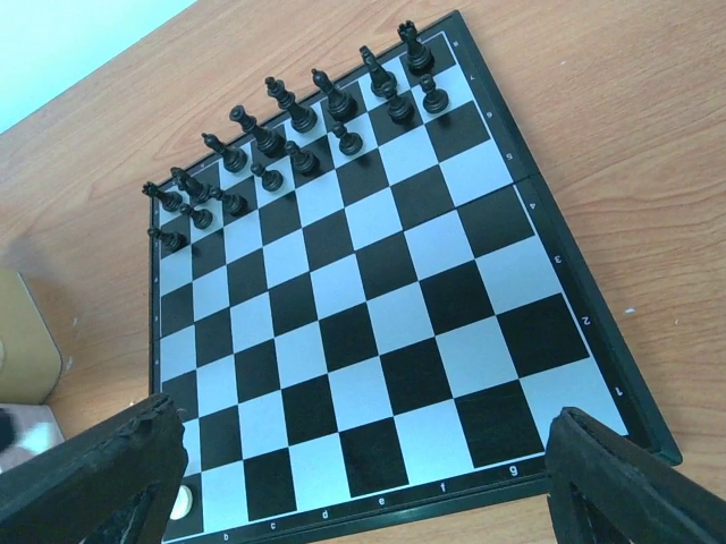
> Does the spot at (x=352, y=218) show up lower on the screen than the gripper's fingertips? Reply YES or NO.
NO.
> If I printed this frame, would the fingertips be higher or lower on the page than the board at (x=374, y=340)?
Lower.
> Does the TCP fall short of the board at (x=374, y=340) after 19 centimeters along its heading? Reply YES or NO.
NO.
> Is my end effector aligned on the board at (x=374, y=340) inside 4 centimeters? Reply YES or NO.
NO.
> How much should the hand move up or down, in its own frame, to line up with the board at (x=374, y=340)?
Down by 7.0 centimeters.
